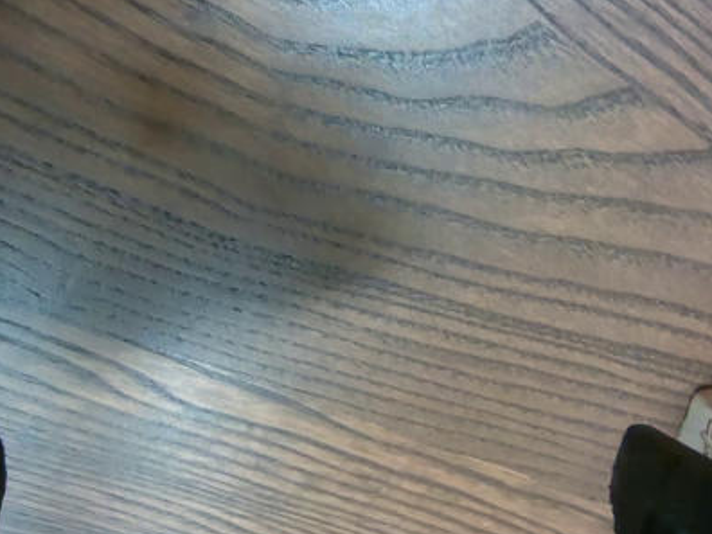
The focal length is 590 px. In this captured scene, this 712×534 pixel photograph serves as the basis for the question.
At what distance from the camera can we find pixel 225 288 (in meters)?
0.154

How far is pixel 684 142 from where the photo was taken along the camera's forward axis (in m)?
0.164

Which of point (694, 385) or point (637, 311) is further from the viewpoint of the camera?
point (694, 385)

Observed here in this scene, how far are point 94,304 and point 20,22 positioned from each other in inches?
2.74

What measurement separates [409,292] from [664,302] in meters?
0.084

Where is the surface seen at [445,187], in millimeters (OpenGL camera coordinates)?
(23, 21, -154)

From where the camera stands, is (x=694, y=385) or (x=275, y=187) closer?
(x=275, y=187)

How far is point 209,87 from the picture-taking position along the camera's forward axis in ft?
0.422

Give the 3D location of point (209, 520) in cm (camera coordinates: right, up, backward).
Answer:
(-4.9, -8.5, -19.3)

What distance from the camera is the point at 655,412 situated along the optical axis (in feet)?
0.704

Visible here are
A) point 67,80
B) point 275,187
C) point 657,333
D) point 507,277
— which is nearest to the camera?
point 67,80

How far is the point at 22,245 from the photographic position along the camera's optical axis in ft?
0.444

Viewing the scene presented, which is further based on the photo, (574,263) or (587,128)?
(574,263)

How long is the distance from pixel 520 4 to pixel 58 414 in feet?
0.531

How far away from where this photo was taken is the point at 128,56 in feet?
0.398

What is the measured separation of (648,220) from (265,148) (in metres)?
0.111

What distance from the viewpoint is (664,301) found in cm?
19.0

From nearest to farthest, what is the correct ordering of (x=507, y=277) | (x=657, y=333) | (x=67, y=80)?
(x=67, y=80), (x=507, y=277), (x=657, y=333)

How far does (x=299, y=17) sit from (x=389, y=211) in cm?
5.3

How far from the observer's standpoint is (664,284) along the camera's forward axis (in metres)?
0.187

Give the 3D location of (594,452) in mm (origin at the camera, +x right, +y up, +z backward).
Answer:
(84, -66, -218)

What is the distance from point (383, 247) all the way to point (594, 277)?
6.7 centimetres

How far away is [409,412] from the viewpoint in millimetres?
189
